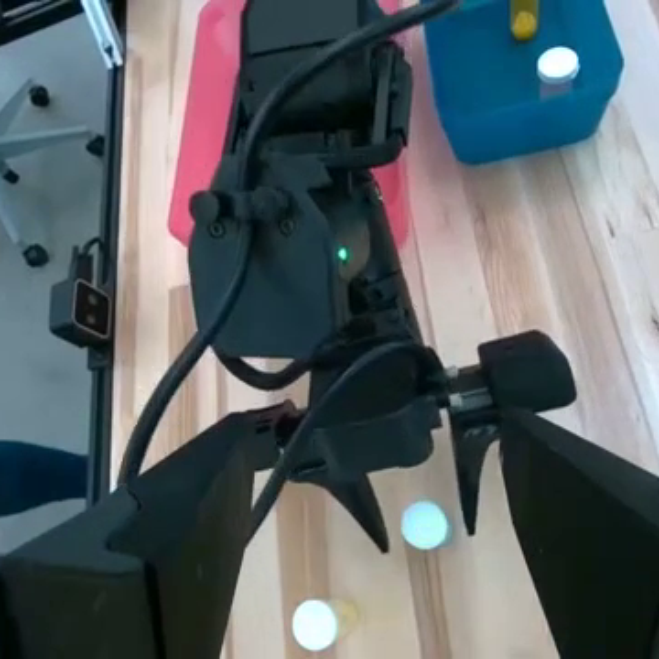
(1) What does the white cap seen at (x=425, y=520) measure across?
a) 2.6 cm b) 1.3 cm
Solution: a) 2.6 cm
